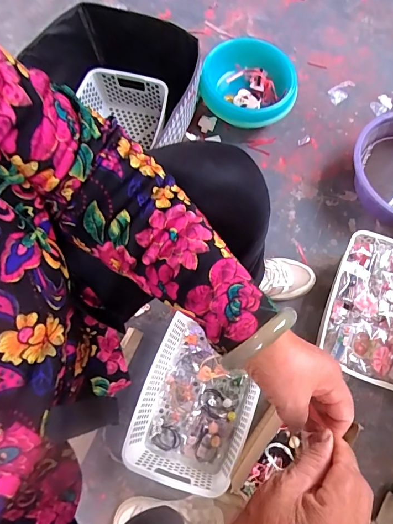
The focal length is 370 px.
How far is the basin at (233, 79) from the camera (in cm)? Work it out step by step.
Edges: (199, 84), (297, 84)
Real size: about 24.9 cm
Size in pixels = 297 - 199 = 98 px
Distance = focal length * real size / size in pixels = 370 * 24.9 / 98 = 94.0 cm
